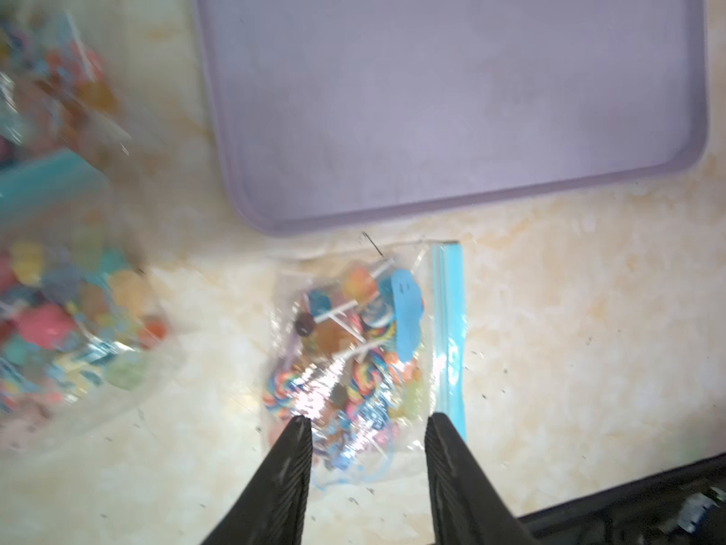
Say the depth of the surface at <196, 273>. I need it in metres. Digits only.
0.196
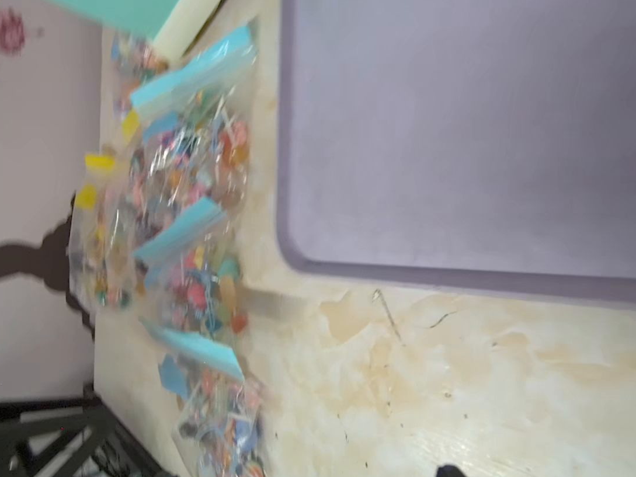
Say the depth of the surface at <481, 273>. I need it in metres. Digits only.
0.195
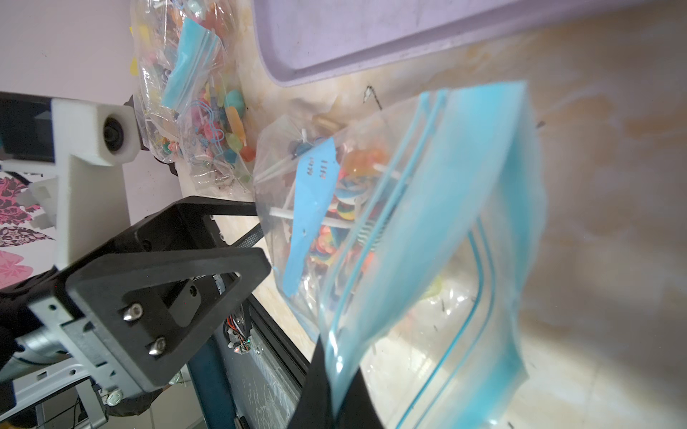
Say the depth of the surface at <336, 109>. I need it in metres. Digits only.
0.141
